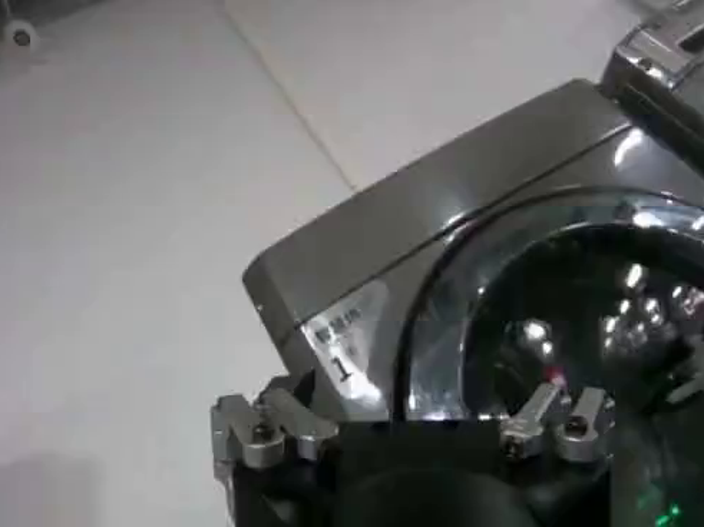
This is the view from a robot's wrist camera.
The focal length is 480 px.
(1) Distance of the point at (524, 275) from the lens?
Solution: The point at (524, 275) sits about 62.8 cm away.
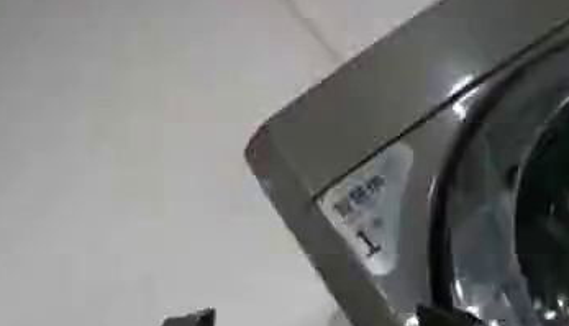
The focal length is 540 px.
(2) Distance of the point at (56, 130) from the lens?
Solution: The point at (56, 130) sits about 199.3 cm away.
